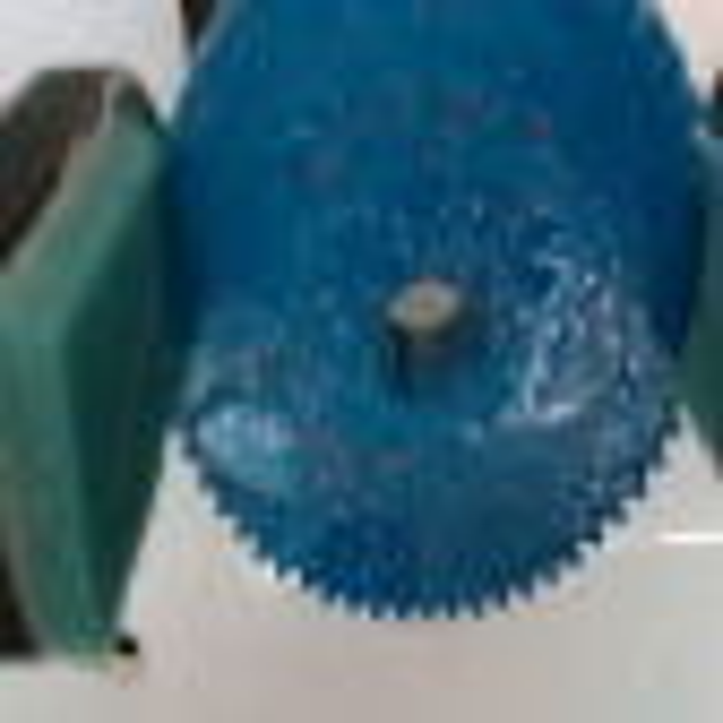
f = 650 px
**From the camera, how far is pixel [167, 555]? Tell me briefly.**
I'd say 36.5 cm.

**From the camera, how far is pixel [185, 494]? Tell me briefly.**
I'd say 35.6 cm.

**From the camera, how far is pixel [391, 692]? Tell me briefly.**
I'd say 39.7 cm.

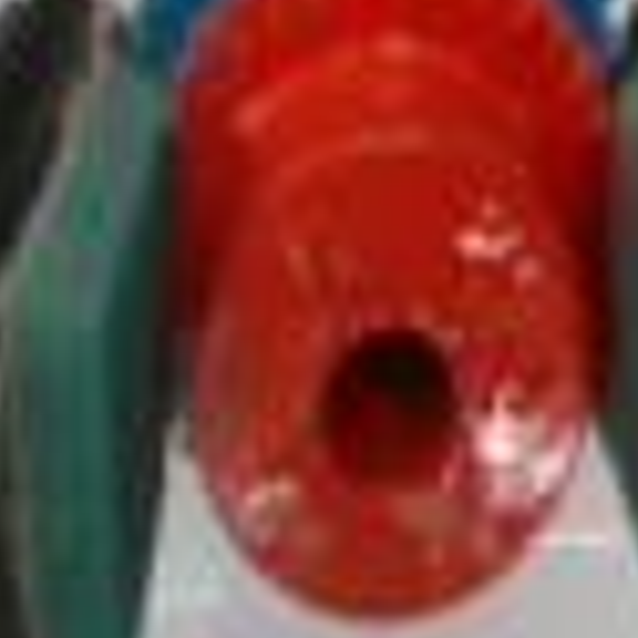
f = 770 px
**From the camera, how far is pixel [612, 632]? Tell me briefly.**
I'd say 38.7 cm.

**From the camera, how far is pixel [540, 612]? Tell me briefly.**
I'd say 38.3 cm.

**From the camera, how far is pixel [581, 488]? Tell me briefly.**
I'd say 36.9 cm.

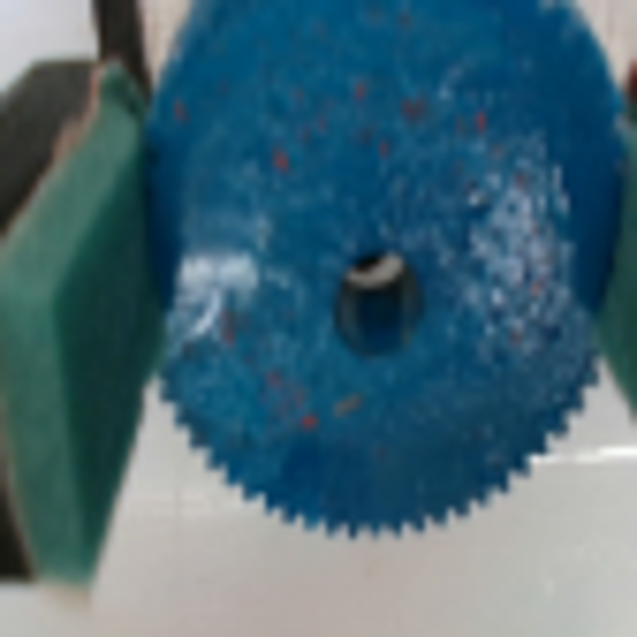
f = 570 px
**From the camera, how far is pixel [602, 610]? Tell me briefly.**
I'd say 40.4 cm.

**From the camera, how far is pixel [511, 511]? Tell me briefly.**
I'd say 41.7 cm.

**From the camera, how far is pixel [580, 481]? Tell me briefly.**
I'd say 41.2 cm.

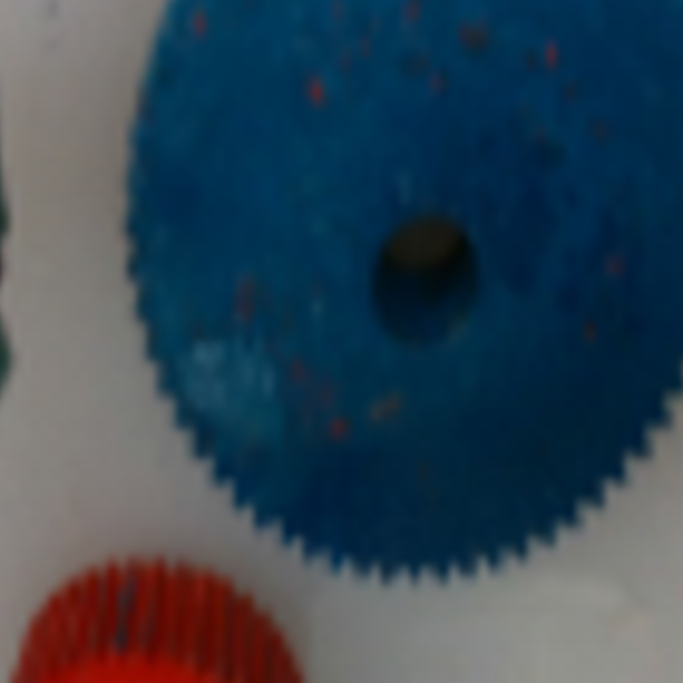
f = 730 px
**From the camera, how far is the red gear seen at [151, 668]? Tell me briefly.**
I'd say 28.1 cm.

**From the camera, how far is pixel [473, 668]? Tell me briefly.**
I'd say 34.4 cm.

**From the camera, how far is pixel [53, 63]? Tell me briefly.**
I'd say 28.0 cm.

